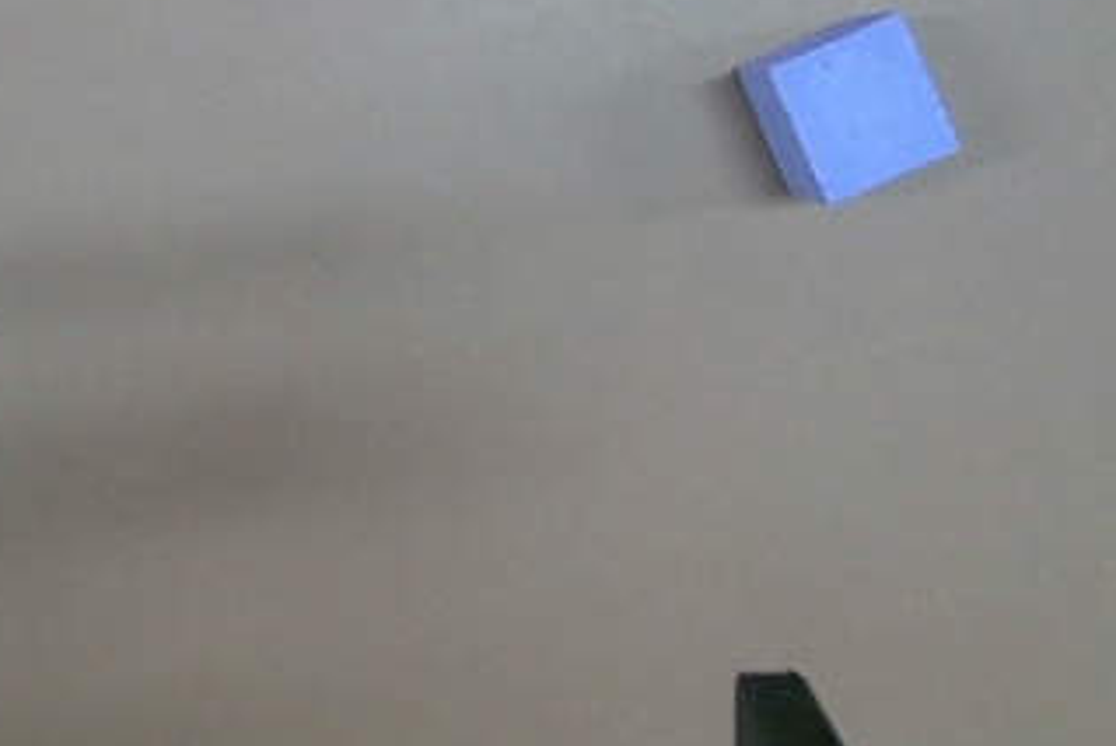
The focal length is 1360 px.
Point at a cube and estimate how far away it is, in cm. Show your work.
Location: (848, 99)
Opposite edges: (770, 142), (928, 75)
Size in pixels = √((928 − 770)² + (142 − 75)²) = 172 px
Real size ≈ 6.8 cm
Depth = focal length × real size / size in pixels = 1360 × 6.8 / 172 = 53.8 cm
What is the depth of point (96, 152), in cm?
60.5
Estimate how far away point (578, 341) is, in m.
0.614
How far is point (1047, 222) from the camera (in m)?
0.607
